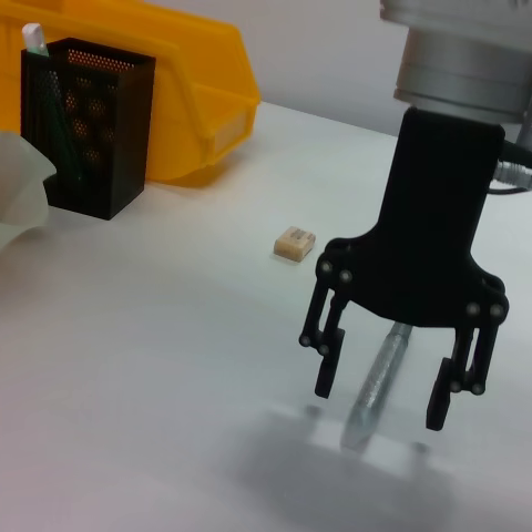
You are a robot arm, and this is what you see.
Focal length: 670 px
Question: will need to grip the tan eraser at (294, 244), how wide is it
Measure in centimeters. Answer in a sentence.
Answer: The estimated width of the tan eraser at (294, 244) is 2.6 centimeters.

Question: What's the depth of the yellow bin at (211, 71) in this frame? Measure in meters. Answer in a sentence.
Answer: Measured from the camera, the yellow bin at (211, 71) is 0.639 meters away.

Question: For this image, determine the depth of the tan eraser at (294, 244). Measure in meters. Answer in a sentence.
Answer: The camera sees the tan eraser at (294, 244) at a depth of 0.496 meters.

